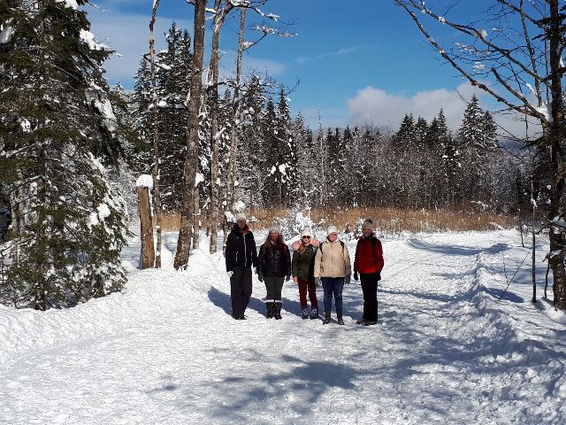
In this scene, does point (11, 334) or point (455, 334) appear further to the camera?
point (455, 334)

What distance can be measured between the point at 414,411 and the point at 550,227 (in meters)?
4.71

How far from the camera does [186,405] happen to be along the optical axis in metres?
4.85

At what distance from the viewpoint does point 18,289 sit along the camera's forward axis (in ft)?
26.1

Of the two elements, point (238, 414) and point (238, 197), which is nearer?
point (238, 414)

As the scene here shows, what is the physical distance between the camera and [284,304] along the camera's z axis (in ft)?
36.6

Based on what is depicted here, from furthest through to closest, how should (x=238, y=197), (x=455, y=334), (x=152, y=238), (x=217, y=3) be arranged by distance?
(x=238, y=197) → (x=217, y=3) → (x=152, y=238) → (x=455, y=334)

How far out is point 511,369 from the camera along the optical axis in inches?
218

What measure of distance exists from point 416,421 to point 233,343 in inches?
146

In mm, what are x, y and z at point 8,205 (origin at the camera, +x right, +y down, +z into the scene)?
(-5514, -133, 8773)

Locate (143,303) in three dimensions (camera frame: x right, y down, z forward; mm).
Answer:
(-3021, 1966, 9477)

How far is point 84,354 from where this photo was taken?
20.9 ft

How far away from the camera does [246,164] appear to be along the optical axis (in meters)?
50.8

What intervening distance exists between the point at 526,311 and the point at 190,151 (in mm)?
9181

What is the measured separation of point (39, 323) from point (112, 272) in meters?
2.53

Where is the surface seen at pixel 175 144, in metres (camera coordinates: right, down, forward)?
(-7.50, -4.72, 30.50)

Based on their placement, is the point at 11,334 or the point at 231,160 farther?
the point at 231,160

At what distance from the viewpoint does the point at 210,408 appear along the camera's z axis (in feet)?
15.6

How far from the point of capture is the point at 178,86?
89.7 feet

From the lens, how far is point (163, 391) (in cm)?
523

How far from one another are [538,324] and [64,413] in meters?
6.94

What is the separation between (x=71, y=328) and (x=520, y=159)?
8.87 metres

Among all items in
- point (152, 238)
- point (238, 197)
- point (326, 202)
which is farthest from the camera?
point (238, 197)
